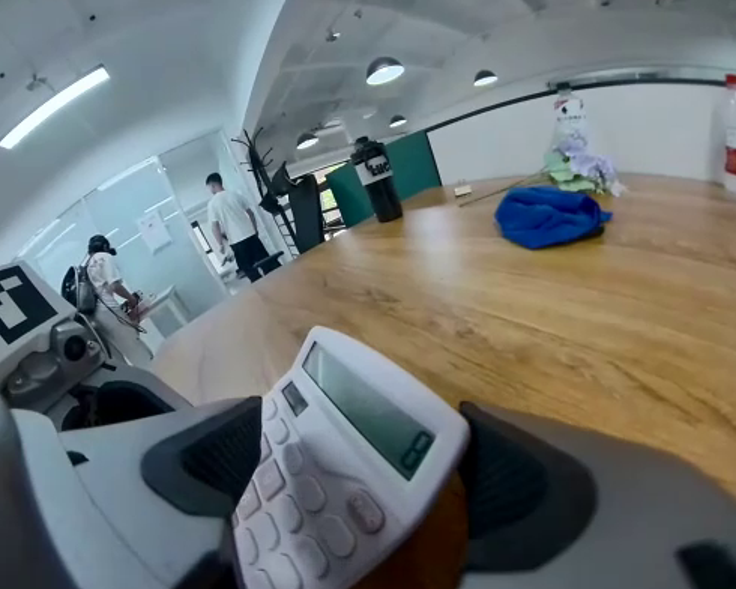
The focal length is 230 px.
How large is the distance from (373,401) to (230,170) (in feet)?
12.130

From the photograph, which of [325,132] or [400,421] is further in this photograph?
[325,132]

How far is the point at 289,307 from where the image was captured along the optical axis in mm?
316

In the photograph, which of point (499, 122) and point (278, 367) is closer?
point (278, 367)

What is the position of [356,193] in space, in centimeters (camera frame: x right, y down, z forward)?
(-5.8, -54.6, 115.4)

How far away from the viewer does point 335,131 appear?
4.862 meters

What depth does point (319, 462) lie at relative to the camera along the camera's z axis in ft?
0.284

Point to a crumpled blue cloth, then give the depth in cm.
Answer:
(553, 214), 20.2 cm

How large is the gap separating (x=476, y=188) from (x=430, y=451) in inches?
26.50

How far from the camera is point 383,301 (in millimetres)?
240

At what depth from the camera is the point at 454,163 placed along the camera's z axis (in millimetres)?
708

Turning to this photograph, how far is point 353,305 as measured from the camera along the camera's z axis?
0.253 meters

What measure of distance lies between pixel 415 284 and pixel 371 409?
0.175 m

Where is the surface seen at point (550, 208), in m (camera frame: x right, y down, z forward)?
(0.206, -0.096, 0.207)

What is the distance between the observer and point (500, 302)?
17.3 cm

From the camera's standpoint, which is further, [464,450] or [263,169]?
[263,169]

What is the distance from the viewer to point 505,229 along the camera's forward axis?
26.3 cm

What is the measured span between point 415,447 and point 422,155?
947 millimetres
